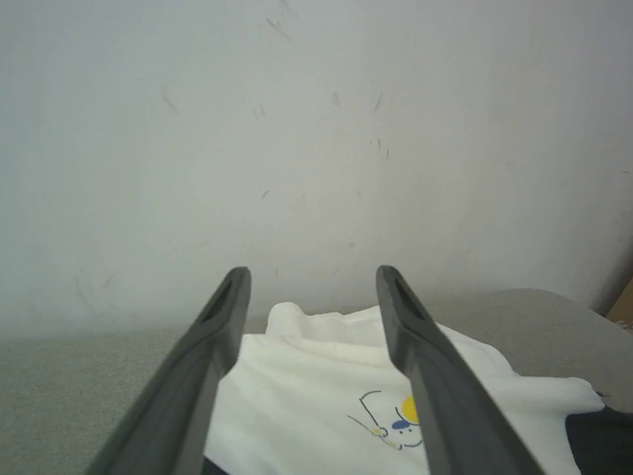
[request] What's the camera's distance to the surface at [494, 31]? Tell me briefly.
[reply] Seen from the camera, the surface at [494, 31] lies at a depth of 450 mm.
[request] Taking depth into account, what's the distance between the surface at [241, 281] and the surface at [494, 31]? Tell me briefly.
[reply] Measured point to point, the surface at [241, 281] and the surface at [494, 31] are 552 mm apart.
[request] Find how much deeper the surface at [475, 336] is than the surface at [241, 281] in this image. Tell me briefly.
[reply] Relative to the surface at [241, 281], the surface at [475, 336] is further back by 311 mm.
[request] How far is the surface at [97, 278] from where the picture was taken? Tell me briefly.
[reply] The estimated depth of the surface at [97, 278] from the camera is 427 mm.
